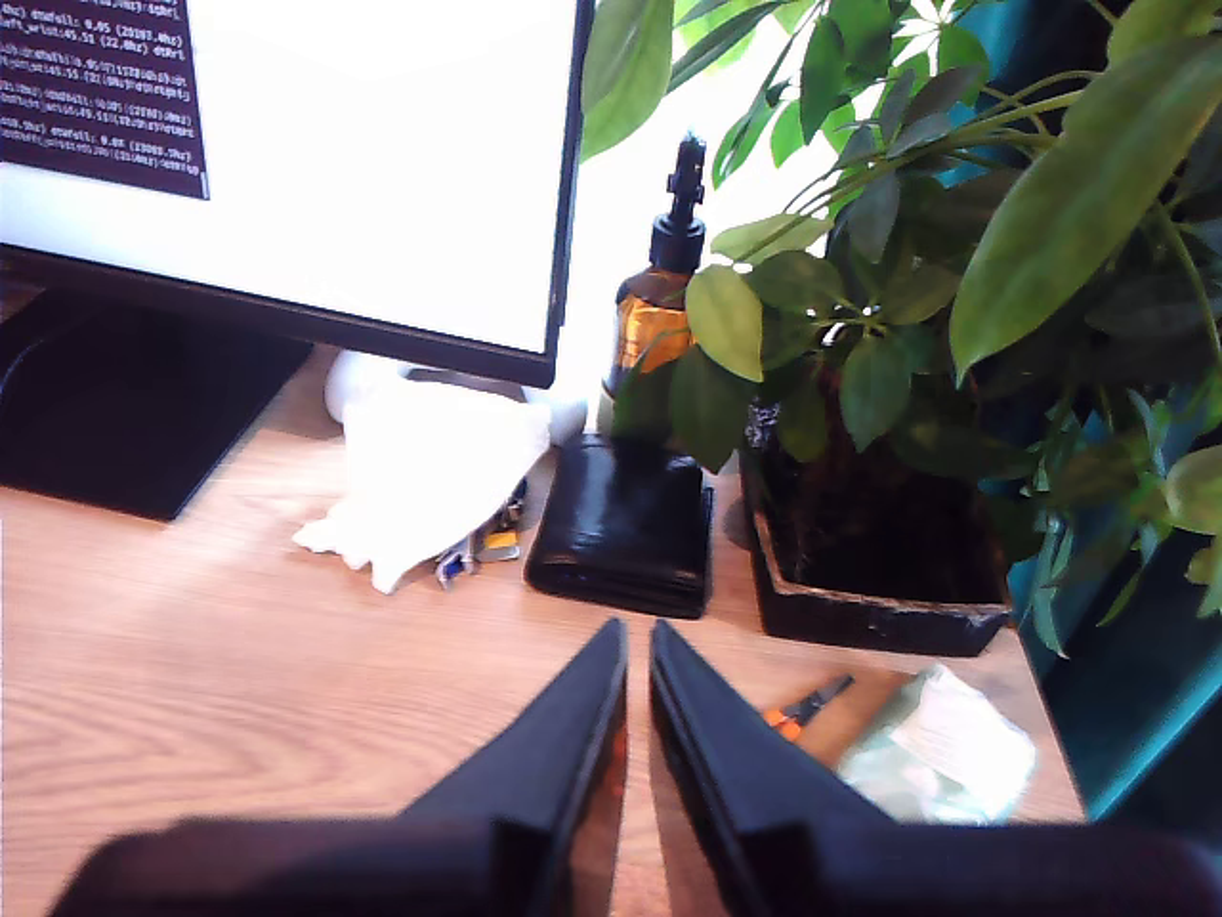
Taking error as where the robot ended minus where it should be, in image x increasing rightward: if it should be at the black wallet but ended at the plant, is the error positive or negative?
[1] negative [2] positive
[2] positive
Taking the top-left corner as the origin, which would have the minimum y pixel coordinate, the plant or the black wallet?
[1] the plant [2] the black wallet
[1] the plant
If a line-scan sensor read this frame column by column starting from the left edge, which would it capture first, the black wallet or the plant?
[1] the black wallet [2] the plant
[1] the black wallet
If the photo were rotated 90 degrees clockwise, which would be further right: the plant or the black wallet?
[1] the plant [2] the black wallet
[1] the plant
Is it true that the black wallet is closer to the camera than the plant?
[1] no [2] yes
[1] no
